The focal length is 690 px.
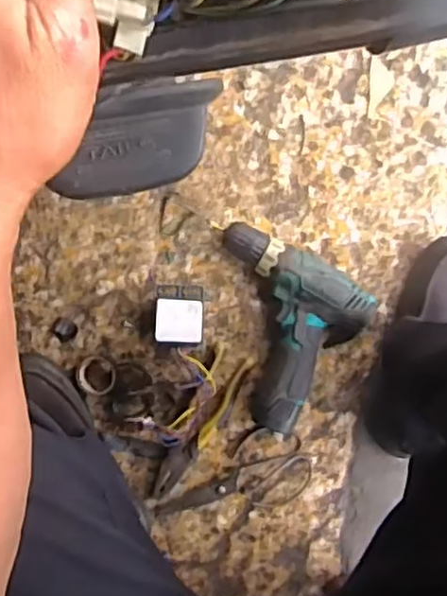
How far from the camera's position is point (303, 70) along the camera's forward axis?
80.7 cm

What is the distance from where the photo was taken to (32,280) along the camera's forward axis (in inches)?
31.03

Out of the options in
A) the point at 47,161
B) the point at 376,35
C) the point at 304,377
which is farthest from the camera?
the point at 304,377

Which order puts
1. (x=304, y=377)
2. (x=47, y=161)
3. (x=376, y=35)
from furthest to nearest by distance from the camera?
(x=304, y=377), (x=376, y=35), (x=47, y=161)

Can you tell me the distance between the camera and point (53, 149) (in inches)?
10.04

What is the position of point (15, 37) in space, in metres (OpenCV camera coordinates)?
(-0.067, -0.084, 0.233)

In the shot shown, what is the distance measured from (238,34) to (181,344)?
1.636ft

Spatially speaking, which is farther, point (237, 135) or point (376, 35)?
point (237, 135)

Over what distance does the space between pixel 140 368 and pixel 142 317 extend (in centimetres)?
5.9

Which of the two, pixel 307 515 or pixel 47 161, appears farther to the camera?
pixel 307 515

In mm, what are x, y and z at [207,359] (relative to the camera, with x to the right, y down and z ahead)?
(-18, 70, 788)

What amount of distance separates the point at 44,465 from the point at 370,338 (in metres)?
0.491

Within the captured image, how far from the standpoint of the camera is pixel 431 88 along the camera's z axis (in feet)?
2.683

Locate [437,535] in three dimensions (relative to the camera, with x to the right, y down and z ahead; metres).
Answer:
(0.142, 0.158, 0.447)

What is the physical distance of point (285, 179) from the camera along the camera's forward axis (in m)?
0.809

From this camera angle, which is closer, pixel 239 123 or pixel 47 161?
pixel 47 161

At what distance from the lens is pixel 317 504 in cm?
81.3

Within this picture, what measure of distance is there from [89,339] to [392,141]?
0.418 m

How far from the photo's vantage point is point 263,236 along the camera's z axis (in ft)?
2.550

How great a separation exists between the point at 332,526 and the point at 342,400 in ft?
0.502

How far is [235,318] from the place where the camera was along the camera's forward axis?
0.805m

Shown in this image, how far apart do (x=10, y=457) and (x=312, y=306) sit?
50.1 centimetres

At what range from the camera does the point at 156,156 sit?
0.651 m
